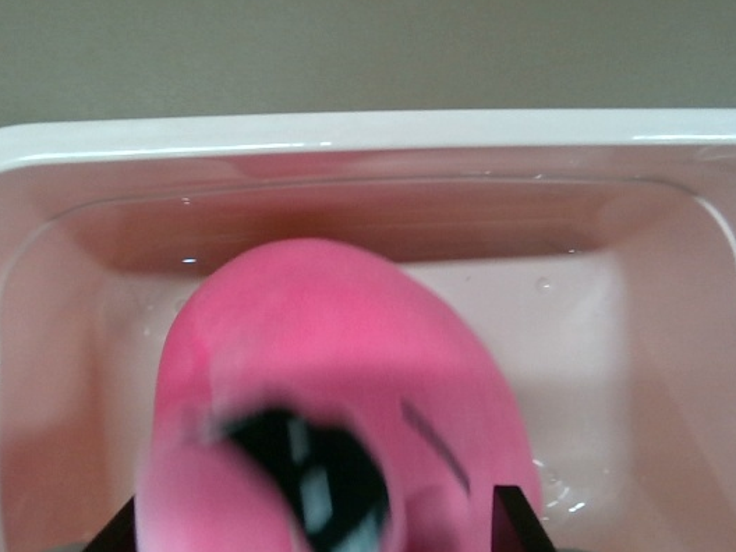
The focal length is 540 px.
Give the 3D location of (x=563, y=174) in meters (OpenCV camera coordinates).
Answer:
(0.077, -0.039, 0.212)

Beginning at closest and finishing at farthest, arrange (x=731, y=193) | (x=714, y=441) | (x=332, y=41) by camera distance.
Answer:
1. (x=731, y=193)
2. (x=714, y=441)
3. (x=332, y=41)

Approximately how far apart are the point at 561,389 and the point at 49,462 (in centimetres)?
26.9

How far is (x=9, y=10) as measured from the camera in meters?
0.29

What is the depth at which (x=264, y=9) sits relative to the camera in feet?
1.00

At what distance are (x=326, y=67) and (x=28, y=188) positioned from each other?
19.0 centimetres

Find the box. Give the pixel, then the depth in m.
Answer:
(345, 131), 0.161 m

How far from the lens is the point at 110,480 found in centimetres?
28.5

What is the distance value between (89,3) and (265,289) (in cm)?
21.7

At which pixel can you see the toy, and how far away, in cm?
(345,340), 18.3 cm

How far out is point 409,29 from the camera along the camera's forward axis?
1.035ft

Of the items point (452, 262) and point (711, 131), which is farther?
point (452, 262)

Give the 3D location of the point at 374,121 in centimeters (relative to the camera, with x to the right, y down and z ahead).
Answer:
(0.2, -4.6, 16.3)

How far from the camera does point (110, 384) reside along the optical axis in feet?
0.94

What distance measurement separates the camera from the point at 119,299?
11.31 inches

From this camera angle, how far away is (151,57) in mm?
299

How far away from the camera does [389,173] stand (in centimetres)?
19.2

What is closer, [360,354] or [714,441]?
[360,354]
